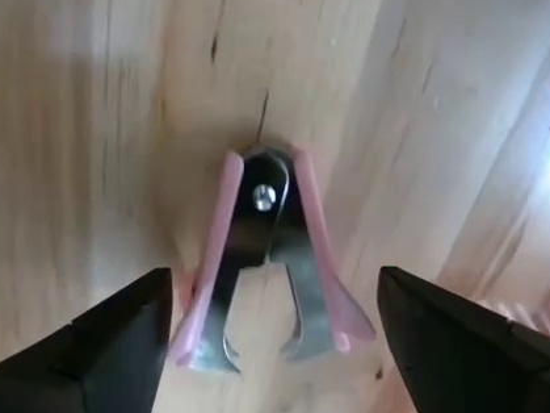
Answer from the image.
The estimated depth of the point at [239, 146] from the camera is 10.2 cm.
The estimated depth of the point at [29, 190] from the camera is 9.6 cm.
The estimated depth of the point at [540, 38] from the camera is 10.4 cm.
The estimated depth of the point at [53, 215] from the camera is 10.1 cm.
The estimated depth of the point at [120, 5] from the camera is 8.1 cm.
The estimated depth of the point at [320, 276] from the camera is 11.4 cm.
